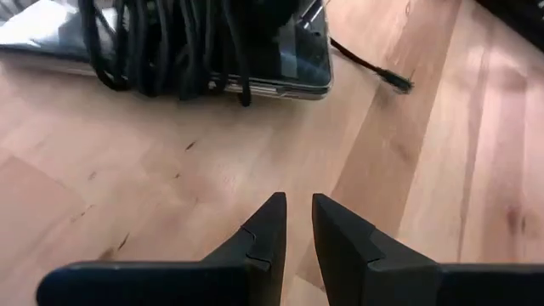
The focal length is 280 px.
Q: depth check: pixel (46,155) vs pixel (371,237), which is farther
A: Pixel (46,155) lies farther out.
Q: depth check: pixel (443,186) vs pixel (100,178), which is farther
A: Pixel (443,186) lies farther out.
Q: depth check: pixel (512,150) vs pixel (331,242), which is farther
A: Pixel (512,150) lies farther out.
Q: Compute the norm of the vector from pixel (331,242) to pixel (371,237). [cm]
A: approx 1.4 centimeters
